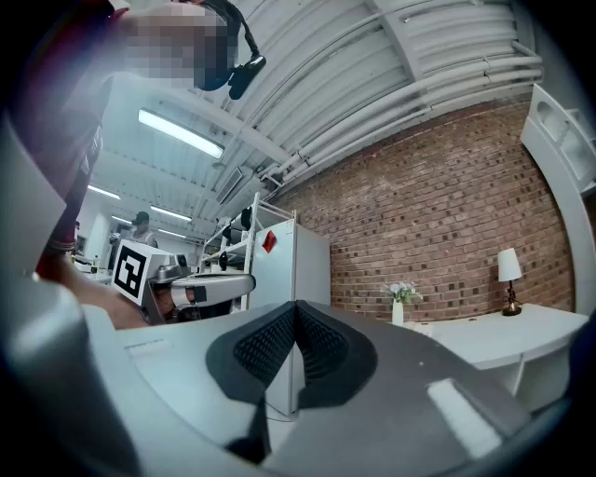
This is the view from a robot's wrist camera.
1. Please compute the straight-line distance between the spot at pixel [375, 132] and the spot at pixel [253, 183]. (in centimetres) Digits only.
190.0
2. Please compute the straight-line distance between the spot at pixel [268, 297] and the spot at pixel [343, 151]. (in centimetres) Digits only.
166.3
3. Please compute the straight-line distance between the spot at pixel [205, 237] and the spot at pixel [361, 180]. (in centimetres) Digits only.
556.0
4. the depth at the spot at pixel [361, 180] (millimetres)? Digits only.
1374
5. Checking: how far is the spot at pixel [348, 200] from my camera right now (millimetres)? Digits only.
1442
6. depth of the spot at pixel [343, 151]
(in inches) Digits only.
56.3
